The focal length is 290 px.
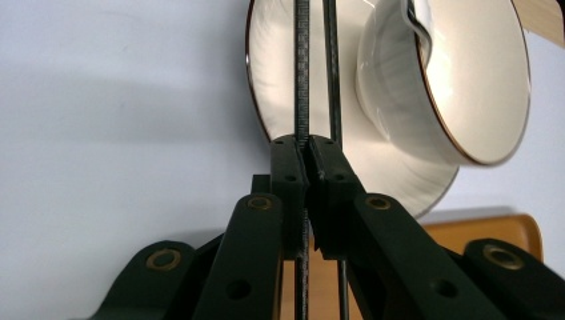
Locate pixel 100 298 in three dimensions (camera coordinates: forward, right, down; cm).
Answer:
(12.6, -8.0, 6.1)

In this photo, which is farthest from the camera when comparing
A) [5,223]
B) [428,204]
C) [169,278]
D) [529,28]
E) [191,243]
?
[529,28]

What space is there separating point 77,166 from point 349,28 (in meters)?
0.17

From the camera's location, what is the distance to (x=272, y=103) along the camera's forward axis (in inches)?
6.33

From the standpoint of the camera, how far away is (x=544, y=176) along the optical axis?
13.12 inches

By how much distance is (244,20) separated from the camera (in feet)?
0.55

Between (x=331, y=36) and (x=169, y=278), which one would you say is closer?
(x=169, y=278)

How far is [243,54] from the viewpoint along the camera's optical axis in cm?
16.5

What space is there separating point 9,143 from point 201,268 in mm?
107

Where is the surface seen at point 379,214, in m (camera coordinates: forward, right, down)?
(0.070, 0.023, 0.013)

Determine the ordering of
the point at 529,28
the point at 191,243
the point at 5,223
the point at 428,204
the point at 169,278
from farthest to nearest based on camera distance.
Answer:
the point at 529,28 → the point at 428,204 → the point at 191,243 → the point at 5,223 → the point at 169,278

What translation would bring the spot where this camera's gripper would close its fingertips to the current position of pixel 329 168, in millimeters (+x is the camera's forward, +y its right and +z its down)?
(-26, 4, 1)

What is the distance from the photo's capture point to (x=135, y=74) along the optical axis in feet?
0.45

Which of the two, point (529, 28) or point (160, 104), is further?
point (529, 28)

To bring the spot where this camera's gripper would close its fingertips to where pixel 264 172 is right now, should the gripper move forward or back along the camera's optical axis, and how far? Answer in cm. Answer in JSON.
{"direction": "forward", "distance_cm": 5.6}

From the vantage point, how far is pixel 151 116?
0.461 feet

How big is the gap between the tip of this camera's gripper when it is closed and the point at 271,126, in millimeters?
53

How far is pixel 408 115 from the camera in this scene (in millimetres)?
138

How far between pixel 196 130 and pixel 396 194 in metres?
0.13

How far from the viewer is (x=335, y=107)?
14.3cm

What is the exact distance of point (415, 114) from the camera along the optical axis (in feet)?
0.44

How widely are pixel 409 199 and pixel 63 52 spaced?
20.3 centimetres

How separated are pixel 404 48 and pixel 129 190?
0.14 m

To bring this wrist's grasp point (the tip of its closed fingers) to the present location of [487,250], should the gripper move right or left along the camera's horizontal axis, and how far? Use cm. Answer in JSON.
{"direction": "right", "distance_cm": 3.3}

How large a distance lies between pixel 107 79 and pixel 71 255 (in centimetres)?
7.9

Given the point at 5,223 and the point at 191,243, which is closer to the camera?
the point at 5,223

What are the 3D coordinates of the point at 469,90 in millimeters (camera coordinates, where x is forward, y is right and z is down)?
(189, 123, -46)
